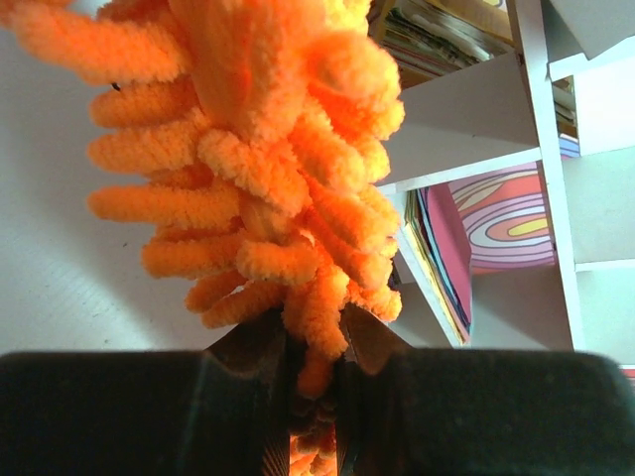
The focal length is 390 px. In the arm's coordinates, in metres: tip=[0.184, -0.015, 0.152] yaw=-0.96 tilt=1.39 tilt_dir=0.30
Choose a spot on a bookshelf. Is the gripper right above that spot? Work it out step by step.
Bookshelf: pixel (483, 118)
Spot straight below the gripper: (92, 313)
Error right in the picture ≈ 0.159 m
Error up in the picture ≈ 0.154 m
Picture right, in the arm's axes = (cos(yaw), sin(yaw)) = (cos(-0.96), sin(-0.96)) = (0.574, -0.819)
Picture up, in the arm's axes = (-sin(yaw), cos(yaw)) = (0.819, 0.574)
Move = error right · picture right + error up · picture up = 0.159 · (0.574, -0.819) + 0.154 · (0.819, 0.574) = (0.217, -0.042) m
New position = tip + move = (0.184, -0.015) + (0.217, -0.042) = (0.401, -0.057) m
Length of the move = √(0.217² + (-0.042)²) = 0.221 m
Lined up (within 0.02 m)? 0.221 ≥ 0.02, so no
